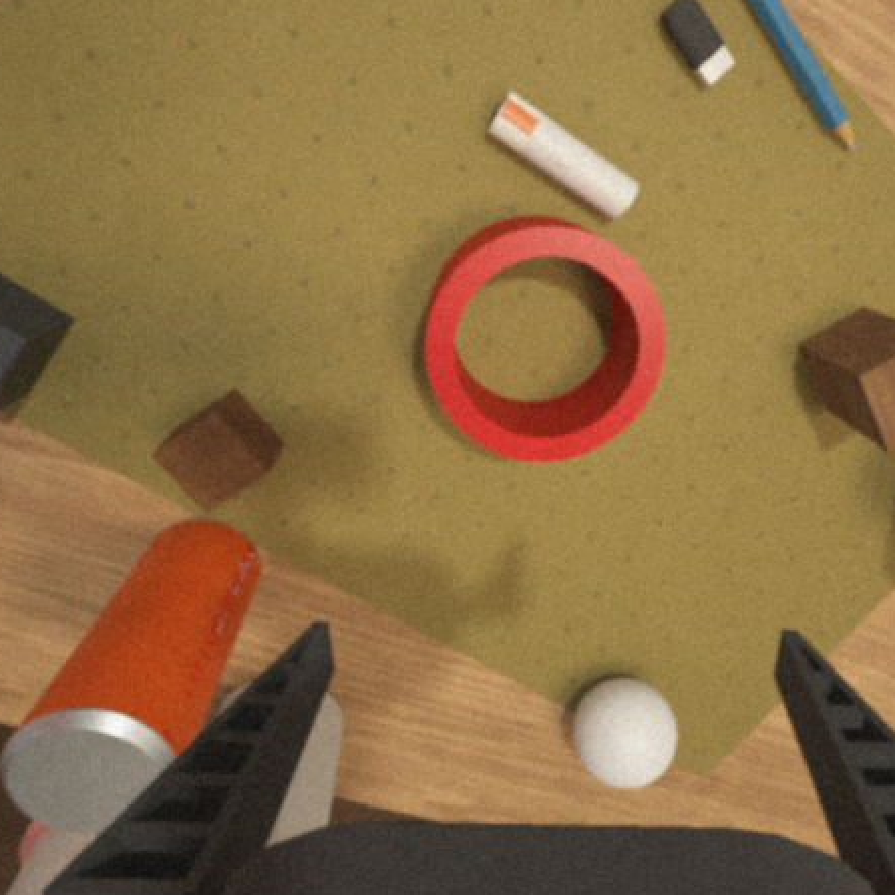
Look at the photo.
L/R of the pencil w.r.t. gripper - Right
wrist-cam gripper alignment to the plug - Right 55 mm, up 120 mm
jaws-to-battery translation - Right 1 mm, up 77 mm, forward 205 mm
